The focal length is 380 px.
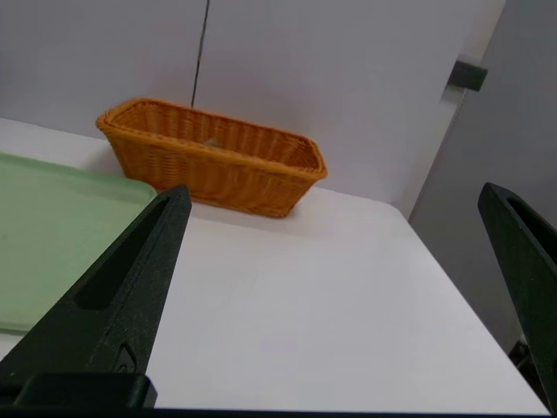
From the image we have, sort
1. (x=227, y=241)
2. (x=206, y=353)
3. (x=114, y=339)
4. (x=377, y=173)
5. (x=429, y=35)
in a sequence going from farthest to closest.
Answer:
(x=377, y=173) > (x=429, y=35) > (x=227, y=241) > (x=206, y=353) > (x=114, y=339)

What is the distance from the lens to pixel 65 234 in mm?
388

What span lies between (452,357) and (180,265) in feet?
0.945

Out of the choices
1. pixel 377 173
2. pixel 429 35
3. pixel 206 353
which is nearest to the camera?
pixel 206 353

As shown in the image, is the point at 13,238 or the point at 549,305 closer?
the point at 549,305

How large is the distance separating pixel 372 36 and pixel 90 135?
485 millimetres

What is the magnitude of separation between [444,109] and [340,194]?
255 mm

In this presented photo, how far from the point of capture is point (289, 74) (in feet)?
1.983

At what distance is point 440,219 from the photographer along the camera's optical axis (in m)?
0.872

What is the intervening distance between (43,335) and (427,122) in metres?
0.672

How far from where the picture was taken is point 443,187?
87.7 cm

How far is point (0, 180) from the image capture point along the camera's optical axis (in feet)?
1.464

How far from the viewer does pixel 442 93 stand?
685 millimetres

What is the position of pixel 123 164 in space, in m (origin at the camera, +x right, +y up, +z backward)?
(-0.198, 0.058, -0.494)

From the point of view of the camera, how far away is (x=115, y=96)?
0.615 meters

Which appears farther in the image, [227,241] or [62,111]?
[62,111]

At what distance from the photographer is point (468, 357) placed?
1.201 feet

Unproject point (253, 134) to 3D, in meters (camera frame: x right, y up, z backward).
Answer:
(-0.039, 0.122, -0.625)

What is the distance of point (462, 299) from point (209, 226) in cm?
33.3

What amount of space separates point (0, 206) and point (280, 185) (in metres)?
0.303

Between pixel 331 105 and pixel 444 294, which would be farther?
pixel 331 105

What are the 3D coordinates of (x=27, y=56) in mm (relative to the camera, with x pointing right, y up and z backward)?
(-377, 229, -587)

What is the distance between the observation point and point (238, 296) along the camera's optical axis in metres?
0.367
